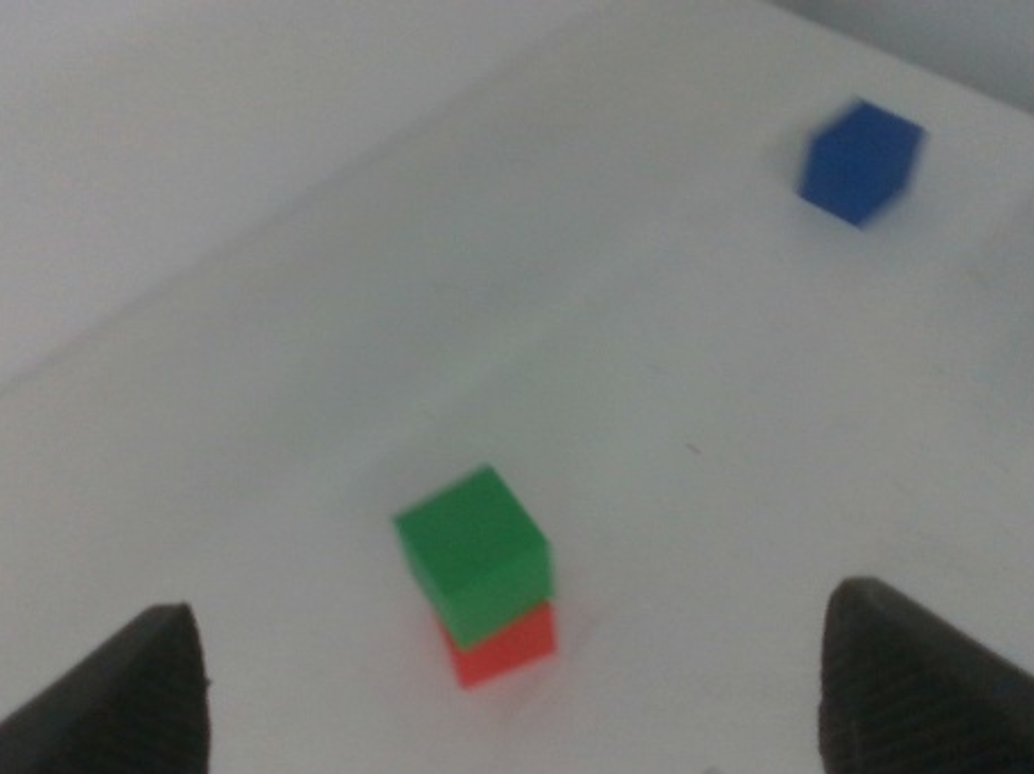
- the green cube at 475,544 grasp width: 0.05m
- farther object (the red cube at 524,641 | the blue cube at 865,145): the blue cube
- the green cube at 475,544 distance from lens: 0.44m
